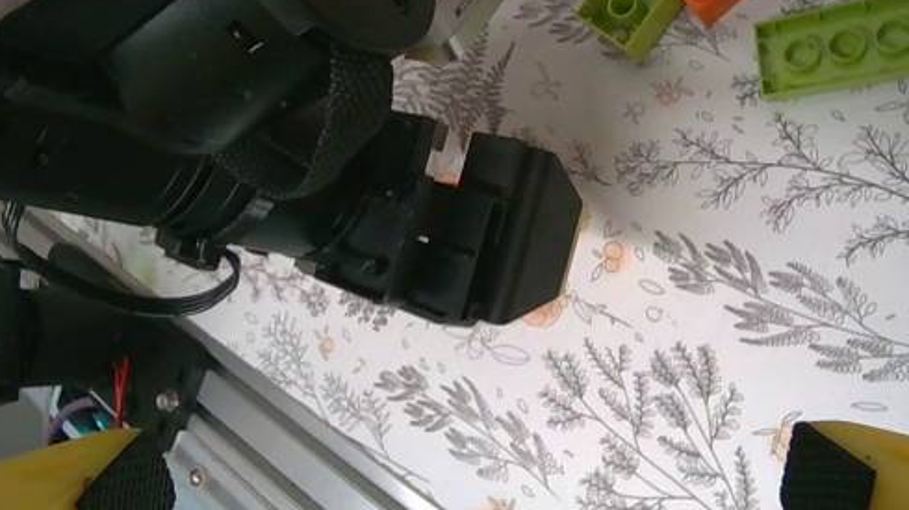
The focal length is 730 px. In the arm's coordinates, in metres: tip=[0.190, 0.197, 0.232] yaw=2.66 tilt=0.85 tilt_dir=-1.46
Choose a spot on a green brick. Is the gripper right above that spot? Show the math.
Green brick: at (885, 36)
Going straight down, the gripper lands at: (785, 386)
Offset right in the image: about 0.050 m
Offset up in the image: about 0.127 m
Image right, in the arm's axes = (cos(yaw), sin(yaw)) = (cos(2.66), sin(2.66)) = (-0.886, 0.463)
Image up, in the arm's axes = (-sin(yaw), cos(yaw)) = (-0.463, -0.886)
Move = offset right * image right + offset up * image up = 0.050 * (-0.886, 0.463) + 0.127 * (-0.463, -0.886) = (-0.103, -0.089) m
Goal = tip + move = (0.190, 0.197) + (-0.103, -0.089) = (0.087, 0.108) m
Distance to move = sqrt((-0.103)^2 + (-0.089)^2) = 0.136 m
Lined up (within 0.02 m)? 0.136 >= 0.02, so no
